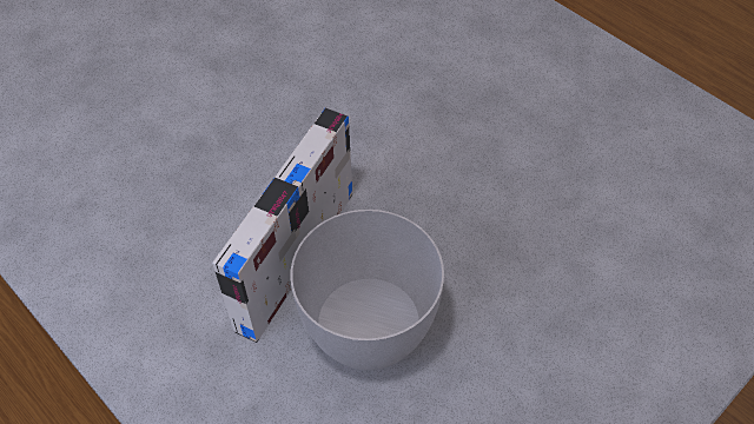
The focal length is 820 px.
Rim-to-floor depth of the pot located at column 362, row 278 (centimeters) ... 10 centimeters
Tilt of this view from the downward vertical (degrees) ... 36°
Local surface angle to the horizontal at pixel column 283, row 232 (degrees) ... 90°
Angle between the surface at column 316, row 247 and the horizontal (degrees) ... 86°
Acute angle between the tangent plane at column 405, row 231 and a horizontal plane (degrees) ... 87°
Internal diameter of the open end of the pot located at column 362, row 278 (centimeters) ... 14 centimeters
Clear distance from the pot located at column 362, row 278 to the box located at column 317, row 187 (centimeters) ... 2 centimeters
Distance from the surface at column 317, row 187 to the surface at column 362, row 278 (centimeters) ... 11 centimeters
